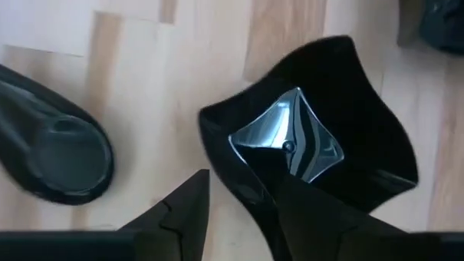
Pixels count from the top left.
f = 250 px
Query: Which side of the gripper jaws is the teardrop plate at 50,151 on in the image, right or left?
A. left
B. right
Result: A.
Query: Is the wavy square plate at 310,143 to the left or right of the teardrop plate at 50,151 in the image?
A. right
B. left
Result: A.
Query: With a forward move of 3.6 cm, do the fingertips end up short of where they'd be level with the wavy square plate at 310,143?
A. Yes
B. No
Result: B.
